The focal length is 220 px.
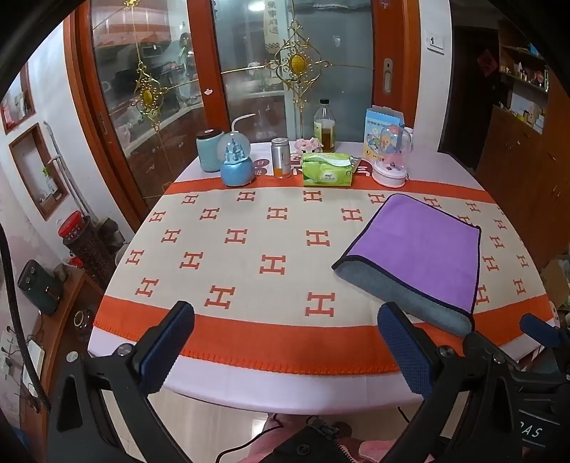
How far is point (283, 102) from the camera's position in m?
0.768

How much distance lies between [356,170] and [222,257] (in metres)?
0.488

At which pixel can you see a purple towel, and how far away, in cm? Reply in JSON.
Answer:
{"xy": [420, 245], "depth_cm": 40.7}

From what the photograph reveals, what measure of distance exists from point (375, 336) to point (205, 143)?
68.7 cm

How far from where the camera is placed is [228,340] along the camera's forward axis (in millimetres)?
315

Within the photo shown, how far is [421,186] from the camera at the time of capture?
1.875 feet

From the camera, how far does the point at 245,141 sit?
0.570m

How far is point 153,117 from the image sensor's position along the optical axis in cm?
80.4

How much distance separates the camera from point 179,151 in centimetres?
97.8

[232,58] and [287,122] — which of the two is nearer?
[232,58]

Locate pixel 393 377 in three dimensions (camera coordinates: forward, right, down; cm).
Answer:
(24.9, 16.4, 20.2)

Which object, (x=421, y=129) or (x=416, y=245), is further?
(x=421, y=129)

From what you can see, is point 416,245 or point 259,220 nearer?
point 416,245

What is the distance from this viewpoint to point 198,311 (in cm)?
35.2

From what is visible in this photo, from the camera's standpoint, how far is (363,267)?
364mm

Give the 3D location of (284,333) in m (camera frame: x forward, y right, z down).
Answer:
(0.320, 0.002, 0.143)

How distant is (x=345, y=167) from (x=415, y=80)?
22.85 inches

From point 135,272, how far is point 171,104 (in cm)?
80.8
